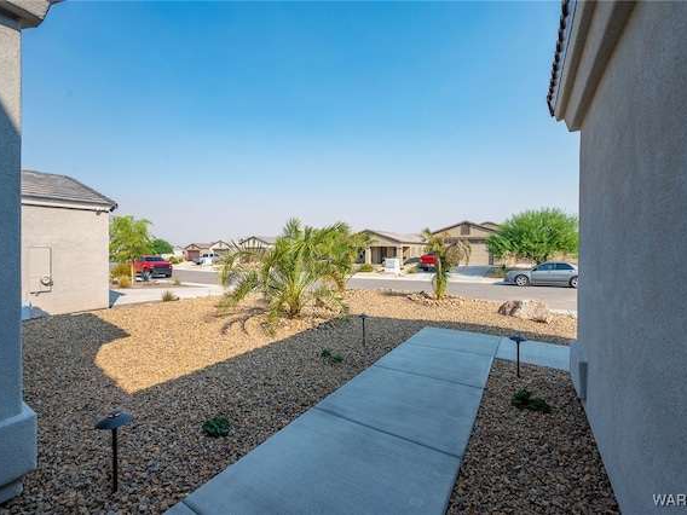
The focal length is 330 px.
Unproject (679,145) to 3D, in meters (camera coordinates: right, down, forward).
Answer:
(1.70, -0.57, 1.72)

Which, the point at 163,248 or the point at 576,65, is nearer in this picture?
the point at 576,65

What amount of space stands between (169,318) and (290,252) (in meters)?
4.29

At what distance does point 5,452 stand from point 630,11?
5.66 meters

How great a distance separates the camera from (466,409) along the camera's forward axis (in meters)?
4.06

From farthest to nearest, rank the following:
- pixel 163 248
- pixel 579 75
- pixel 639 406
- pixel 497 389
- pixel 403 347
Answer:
pixel 163 248 → pixel 403 347 → pixel 497 389 → pixel 579 75 → pixel 639 406

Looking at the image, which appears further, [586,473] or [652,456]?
[586,473]

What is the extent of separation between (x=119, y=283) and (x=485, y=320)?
749 inches

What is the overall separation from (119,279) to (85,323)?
12209 mm

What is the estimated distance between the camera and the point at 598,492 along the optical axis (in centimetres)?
270

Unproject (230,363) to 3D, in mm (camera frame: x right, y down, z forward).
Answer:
(-1927, 1791, 5462)

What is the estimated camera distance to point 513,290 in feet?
58.3

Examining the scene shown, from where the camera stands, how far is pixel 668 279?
1.83 meters

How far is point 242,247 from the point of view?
7706mm

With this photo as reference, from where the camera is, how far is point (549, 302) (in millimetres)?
13520

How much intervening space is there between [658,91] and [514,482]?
3.03 meters

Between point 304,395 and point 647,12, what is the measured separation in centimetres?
475

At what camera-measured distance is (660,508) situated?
1.82 m

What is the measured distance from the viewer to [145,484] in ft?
8.70

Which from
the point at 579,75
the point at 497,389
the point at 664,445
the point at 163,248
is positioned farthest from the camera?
the point at 163,248

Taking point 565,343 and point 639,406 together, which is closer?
point 639,406

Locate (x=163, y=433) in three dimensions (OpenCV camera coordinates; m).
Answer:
(-1.89, 1.84, 3.36)

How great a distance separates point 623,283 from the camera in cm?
262
